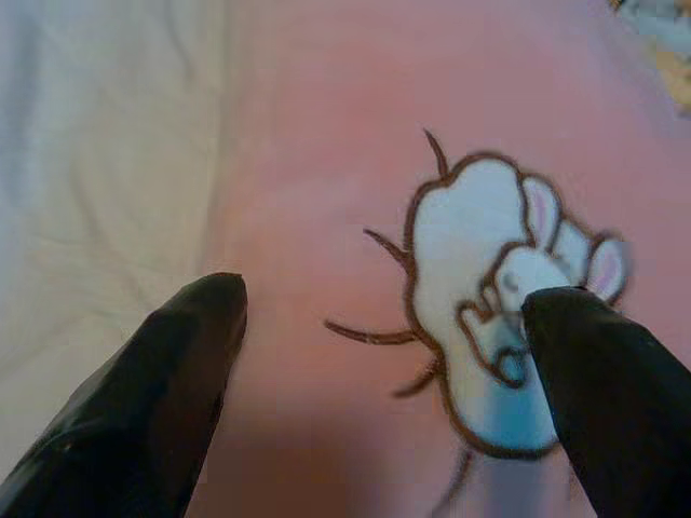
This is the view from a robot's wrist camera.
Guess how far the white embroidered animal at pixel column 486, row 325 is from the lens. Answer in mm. 113
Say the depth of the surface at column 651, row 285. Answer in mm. 125
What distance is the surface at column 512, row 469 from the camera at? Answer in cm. 10.1
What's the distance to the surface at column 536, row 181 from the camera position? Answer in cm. 12.9
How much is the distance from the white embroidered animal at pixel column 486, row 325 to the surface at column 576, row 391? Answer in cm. 3.3
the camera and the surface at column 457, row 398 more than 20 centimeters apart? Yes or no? No
